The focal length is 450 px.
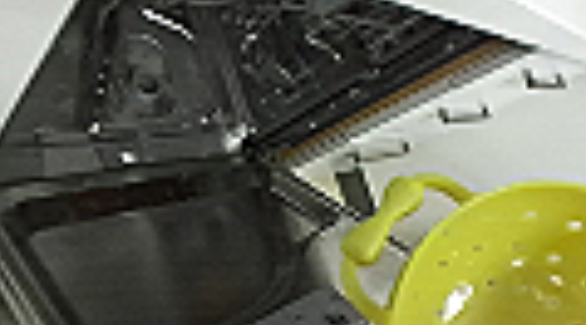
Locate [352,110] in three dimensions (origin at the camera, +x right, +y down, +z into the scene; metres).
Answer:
(0.124, -0.108, 0.935)

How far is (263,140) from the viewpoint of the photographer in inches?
43.49

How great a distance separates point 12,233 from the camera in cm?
61.4

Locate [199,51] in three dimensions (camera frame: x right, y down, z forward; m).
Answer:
(-0.232, -0.276, 1.136)

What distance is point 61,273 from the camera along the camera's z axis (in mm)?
590

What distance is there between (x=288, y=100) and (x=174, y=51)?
30.5 centimetres

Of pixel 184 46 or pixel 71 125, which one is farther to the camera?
pixel 184 46

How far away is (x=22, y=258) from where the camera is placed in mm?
574

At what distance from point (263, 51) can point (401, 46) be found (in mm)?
348

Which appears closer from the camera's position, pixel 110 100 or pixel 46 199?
pixel 46 199

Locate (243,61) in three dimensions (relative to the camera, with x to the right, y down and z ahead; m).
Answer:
(-0.121, -0.251, 1.129)

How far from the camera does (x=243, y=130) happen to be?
113.3 centimetres

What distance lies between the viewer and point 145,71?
1.02 metres

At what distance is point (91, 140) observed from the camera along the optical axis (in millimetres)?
888

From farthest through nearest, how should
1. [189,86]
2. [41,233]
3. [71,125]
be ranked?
[189,86]
[71,125]
[41,233]

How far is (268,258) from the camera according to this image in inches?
30.17

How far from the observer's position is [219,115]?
1.13 meters

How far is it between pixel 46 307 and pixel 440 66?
2.275 feet

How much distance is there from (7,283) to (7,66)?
0.37 m

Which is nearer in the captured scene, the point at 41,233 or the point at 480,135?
the point at 41,233

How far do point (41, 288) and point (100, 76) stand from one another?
519 mm

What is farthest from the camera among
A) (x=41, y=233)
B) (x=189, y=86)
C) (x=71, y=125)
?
(x=189, y=86)

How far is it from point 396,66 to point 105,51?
59.4 cm
